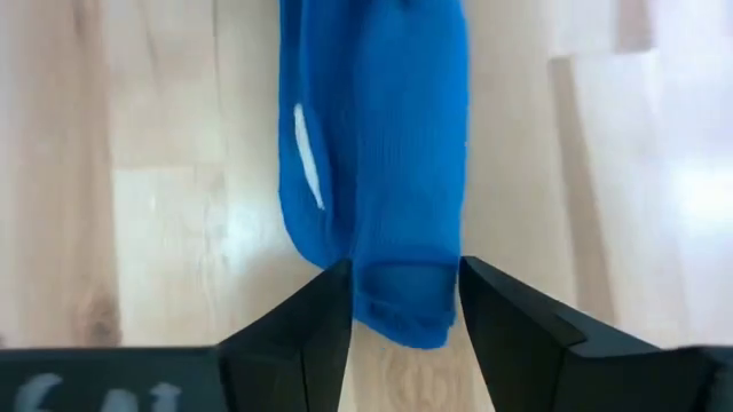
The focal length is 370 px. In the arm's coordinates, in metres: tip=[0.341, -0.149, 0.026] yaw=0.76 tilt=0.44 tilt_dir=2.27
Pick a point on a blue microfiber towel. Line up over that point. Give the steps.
Blue microfiber towel: at (375, 52)
Where the gripper would land: (402, 273)
Offset right in the picture ~ -0.007 m
Offset up in the picture ~ 0.071 m
Picture right, in the arm's axes = (cos(yaw), sin(yaw)) = (cos(0.76), sin(0.76)) = (0.725, 0.689)
Picture up, in the arm's axes = (-sin(yaw), cos(yaw)) = (-0.689, 0.725)
Move = offset right * picture right + offset up * picture up = -0.007 * (0.725, 0.689) + 0.071 * (-0.689, 0.725) = (-0.054, 0.047) m
New position = tip + move = (0.341, -0.149) + (-0.054, 0.047) = (0.287, -0.102) m
Length of the move = sqrt((-0.054)**2 + 0.047**2) = 0.072 m
Lined up to begin with (within 0.02 m)? 0.072 >= 0.02, so no
